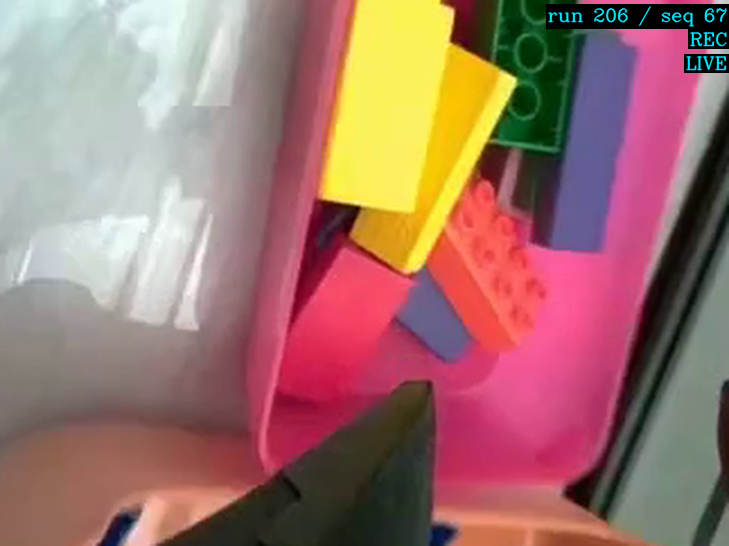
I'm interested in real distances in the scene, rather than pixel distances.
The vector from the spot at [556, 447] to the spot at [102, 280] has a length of 16.7 cm.
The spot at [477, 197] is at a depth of 26.4 cm.
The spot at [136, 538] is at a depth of 27.6 cm.
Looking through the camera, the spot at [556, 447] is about 26.5 cm away.
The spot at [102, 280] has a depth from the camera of 25.8 cm.
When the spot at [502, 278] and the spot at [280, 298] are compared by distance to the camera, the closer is the spot at [280, 298].
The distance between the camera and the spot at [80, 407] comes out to 26.5 cm.
